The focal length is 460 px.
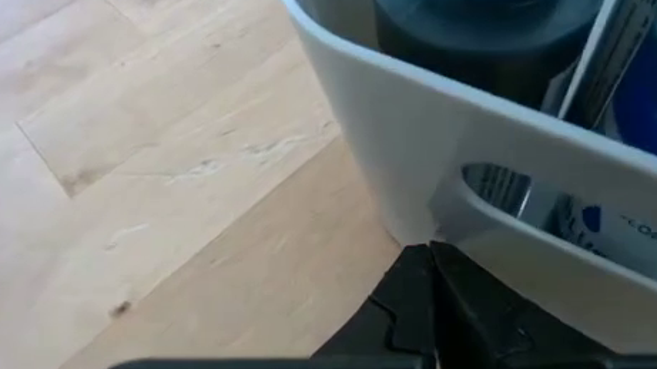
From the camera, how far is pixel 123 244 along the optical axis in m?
0.149

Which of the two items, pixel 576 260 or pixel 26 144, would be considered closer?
pixel 576 260

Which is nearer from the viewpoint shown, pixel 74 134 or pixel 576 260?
pixel 576 260

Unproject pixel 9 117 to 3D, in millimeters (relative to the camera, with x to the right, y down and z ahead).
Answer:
(-118, -25, 185)

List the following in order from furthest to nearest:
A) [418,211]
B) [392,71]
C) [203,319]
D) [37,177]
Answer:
[37,177]
[203,319]
[418,211]
[392,71]

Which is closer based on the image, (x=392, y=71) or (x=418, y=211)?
(x=392, y=71)

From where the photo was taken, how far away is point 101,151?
169mm

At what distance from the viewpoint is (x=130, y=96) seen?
18.1cm

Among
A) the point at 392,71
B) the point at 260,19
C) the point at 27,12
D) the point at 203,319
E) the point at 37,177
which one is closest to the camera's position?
the point at 392,71

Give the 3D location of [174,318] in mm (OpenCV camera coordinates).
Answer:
(-42, 37, 134)

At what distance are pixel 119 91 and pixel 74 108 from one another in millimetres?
17

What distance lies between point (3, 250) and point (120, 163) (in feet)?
0.138

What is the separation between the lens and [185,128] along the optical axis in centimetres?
16.9

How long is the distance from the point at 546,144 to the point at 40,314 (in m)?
0.144

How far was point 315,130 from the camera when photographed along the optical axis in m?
0.159

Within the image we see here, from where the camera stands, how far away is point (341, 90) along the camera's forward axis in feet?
0.261

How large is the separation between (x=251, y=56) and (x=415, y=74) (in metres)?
0.128

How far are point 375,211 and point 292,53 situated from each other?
76 millimetres

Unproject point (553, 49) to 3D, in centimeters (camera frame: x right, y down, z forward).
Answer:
(3.8, -2.3, 7.3)

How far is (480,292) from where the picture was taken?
7.6 cm

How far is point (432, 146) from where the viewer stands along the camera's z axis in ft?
0.252

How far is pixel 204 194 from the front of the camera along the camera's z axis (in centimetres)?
15.3
